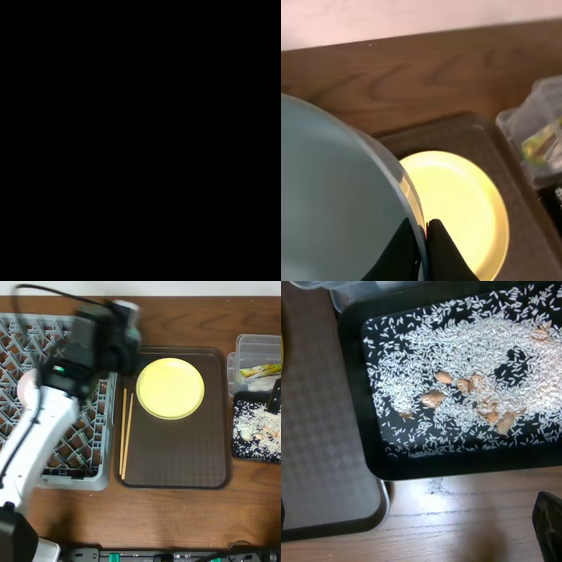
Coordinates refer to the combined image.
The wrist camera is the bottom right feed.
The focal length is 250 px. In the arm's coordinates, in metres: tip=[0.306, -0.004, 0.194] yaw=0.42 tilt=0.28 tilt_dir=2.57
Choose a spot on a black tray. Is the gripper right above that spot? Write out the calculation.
Black tray: at (485, 466)
Where the gripper would land: (433, 416)
Offset right in the picture ≈ 0.059 m
Offset up in the picture ≈ -0.048 m
Picture right, in the arm's axes = (cos(yaw), sin(yaw)) = (cos(0.42), sin(0.42)) = (0.913, 0.408)
Picture up, in the arm's axes = (-sin(yaw), cos(yaw)) = (-0.408, 0.913)
Move = offset right × picture right + offset up × picture up = 0.059 × (0.913, 0.408) + (-0.048) × (-0.408, 0.913) = (0.073, -0.020) m
New position = tip + move = (0.306, -0.004) + (0.073, -0.020) = (0.379, -0.024) m
Length of the move = √(0.073² + (-0.020)²) = 0.076 m
Lined up (within 0.02 m)? 0.076 ≥ 0.02, so no
